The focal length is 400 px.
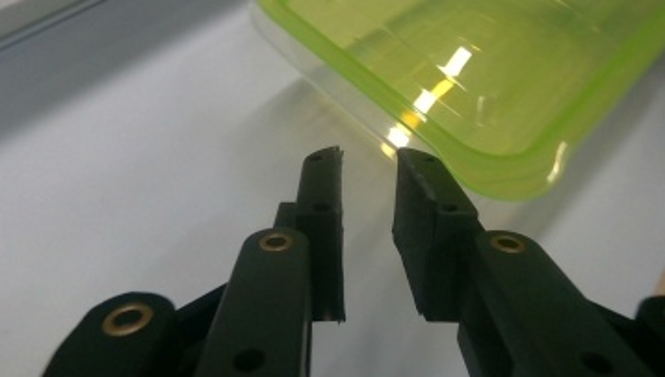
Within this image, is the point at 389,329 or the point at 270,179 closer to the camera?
the point at 389,329

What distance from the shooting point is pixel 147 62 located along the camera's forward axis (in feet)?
0.571

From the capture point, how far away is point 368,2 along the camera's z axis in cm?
20.2

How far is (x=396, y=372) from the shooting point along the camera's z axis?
123 millimetres

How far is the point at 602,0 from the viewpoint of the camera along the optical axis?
21.1 cm

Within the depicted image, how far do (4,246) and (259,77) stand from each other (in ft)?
0.358

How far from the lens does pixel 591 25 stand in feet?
0.665

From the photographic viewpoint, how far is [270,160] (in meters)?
0.156

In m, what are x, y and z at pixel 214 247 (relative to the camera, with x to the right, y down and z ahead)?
(-0.040, 0.020, 0.137)

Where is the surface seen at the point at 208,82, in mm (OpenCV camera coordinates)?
(-52, -45, 171)

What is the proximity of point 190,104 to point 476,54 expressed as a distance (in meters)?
0.132

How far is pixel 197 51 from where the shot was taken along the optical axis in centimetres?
17.9

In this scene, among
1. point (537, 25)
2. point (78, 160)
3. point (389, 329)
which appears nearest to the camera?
point (389, 329)

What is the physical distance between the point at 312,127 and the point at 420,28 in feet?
0.260

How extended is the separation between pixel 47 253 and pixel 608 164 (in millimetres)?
216

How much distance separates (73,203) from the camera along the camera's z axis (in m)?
0.141

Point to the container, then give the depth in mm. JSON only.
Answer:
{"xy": [487, 54], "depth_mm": 190}
